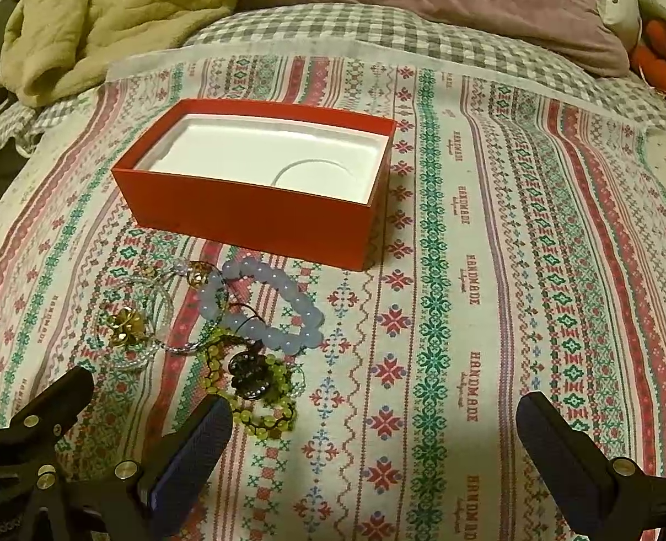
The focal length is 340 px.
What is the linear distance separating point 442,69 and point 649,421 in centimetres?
40.6

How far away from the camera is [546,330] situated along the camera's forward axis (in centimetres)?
18.2

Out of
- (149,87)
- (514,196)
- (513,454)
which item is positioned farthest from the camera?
(149,87)

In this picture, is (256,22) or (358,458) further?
(256,22)

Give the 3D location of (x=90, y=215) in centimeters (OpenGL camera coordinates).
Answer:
(-21.8, 5.3, -24.5)

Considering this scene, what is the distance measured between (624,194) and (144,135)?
454mm

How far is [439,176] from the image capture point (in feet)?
0.877

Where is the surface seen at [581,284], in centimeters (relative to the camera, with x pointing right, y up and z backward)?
(18.2, -0.7, -20.3)

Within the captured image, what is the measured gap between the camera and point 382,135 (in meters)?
0.229

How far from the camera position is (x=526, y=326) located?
7.24 inches

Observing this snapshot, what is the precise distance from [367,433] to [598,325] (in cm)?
17.7

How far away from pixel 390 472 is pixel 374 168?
7.16 inches

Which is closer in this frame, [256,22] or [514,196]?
[514,196]

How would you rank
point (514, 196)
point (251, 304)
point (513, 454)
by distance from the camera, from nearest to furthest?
point (513, 454) → point (251, 304) → point (514, 196)

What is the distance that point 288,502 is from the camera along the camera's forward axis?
5.33 inches

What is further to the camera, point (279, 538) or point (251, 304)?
point (251, 304)

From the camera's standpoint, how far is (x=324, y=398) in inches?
6.70

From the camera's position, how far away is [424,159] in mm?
277

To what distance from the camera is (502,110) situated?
33.7 centimetres

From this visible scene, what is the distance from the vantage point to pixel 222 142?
0.236 meters

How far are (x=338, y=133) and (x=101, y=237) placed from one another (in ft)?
0.667

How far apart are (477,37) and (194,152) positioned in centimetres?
44.3

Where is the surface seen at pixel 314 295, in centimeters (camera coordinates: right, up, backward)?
(-1.1, -1.5, -20.6)
